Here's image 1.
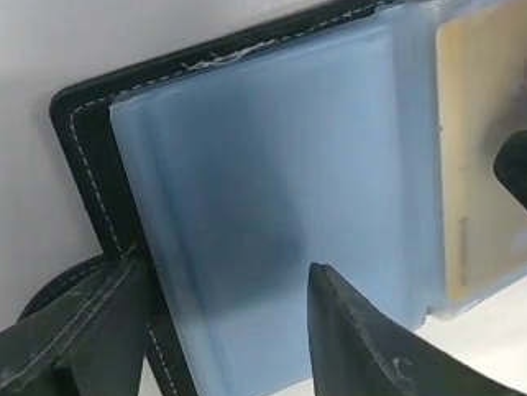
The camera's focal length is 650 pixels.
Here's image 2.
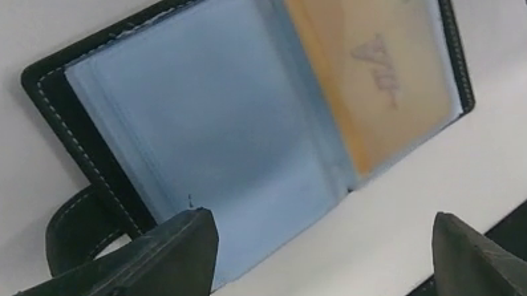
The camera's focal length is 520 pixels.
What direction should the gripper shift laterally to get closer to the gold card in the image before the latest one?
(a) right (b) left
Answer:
a
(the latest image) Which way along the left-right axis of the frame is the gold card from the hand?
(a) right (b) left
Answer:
a
